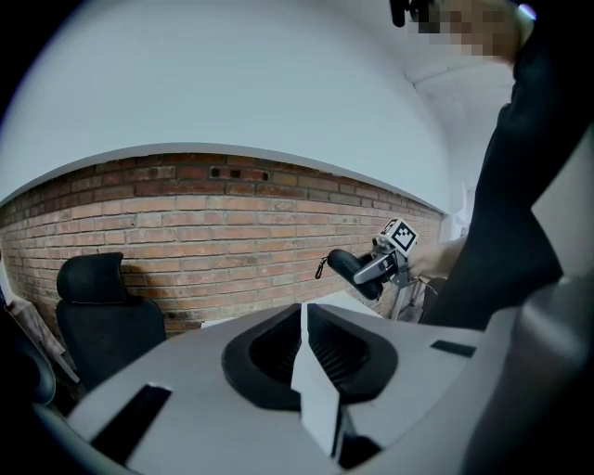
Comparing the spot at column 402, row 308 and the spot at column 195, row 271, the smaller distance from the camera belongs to the spot at column 195, row 271.
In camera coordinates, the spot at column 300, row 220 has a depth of 65.0 centimetres.
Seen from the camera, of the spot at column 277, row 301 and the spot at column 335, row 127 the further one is the spot at column 277, row 301.
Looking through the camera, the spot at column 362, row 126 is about 54.6 centimetres away.
